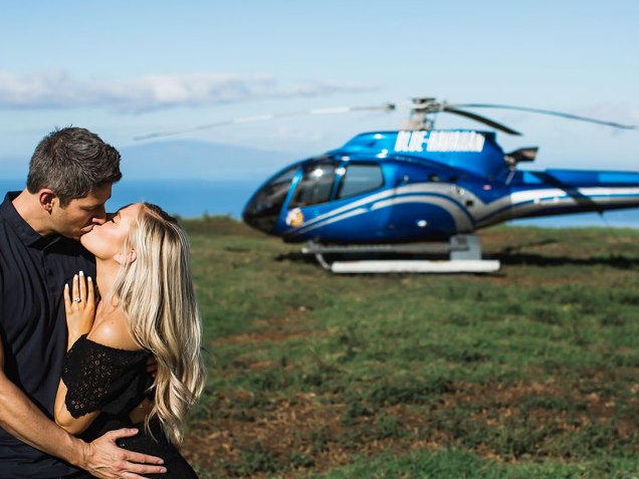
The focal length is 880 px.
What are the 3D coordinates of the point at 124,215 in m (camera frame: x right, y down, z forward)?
(-0.63, -0.08, 2.86)

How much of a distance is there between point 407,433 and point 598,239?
45.3ft

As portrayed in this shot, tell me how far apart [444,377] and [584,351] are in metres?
1.99

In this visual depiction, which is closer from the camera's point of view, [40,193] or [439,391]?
[40,193]

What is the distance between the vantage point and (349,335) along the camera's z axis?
31.9 feet

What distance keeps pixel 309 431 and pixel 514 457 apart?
5.16 feet

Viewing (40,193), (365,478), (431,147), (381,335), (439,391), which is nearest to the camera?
(40,193)

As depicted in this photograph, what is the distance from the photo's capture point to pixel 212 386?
7.94 metres

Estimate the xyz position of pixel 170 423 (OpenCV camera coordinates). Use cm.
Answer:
(-50, 62, 296)

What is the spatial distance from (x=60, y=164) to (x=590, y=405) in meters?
5.88

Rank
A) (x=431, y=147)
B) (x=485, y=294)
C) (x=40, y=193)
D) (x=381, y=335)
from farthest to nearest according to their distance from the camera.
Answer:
(x=431, y=147), (x=485, y=294), (x=381, y=335), (x=40, y=193)

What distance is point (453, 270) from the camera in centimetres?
1421

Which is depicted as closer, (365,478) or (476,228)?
(365,478)

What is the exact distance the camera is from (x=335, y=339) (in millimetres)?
9499

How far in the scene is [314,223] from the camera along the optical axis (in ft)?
48.0

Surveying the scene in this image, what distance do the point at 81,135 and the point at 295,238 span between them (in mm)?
12217

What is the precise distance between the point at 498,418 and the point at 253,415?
200cm

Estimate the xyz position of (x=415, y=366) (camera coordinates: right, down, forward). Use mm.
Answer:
(934, 1232, 8512)

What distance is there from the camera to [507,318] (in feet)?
34.6

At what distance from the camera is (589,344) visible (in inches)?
377

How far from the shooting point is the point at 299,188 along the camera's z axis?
14.7m

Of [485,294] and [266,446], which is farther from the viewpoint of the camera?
[485,294]

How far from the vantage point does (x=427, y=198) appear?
1447 cm
